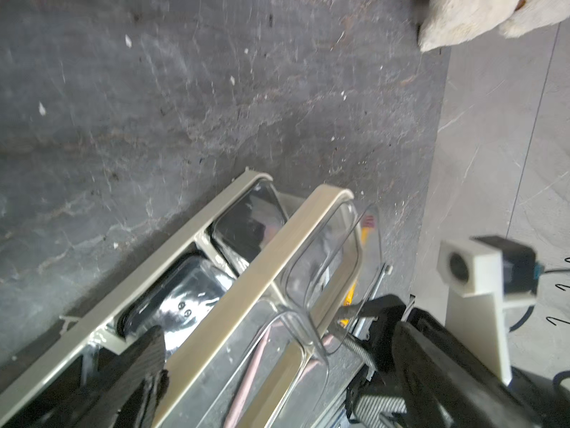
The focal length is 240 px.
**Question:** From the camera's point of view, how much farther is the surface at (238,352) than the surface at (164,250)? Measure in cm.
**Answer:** 8.5 centimetres

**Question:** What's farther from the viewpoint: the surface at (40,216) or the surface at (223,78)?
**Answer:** the surface at (223,78)

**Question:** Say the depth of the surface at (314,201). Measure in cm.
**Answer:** 15.7 centimetres

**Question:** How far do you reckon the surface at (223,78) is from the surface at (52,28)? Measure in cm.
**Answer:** 9.7 centimetres

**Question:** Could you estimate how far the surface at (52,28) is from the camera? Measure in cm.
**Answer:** 11.4 centimetres

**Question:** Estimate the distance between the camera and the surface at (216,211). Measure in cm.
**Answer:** 18.2 centimetres

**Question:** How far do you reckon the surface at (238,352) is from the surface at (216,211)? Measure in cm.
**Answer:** 15.5 centimetres

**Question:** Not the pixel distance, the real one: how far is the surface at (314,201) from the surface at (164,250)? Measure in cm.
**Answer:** 11.1 centimetres

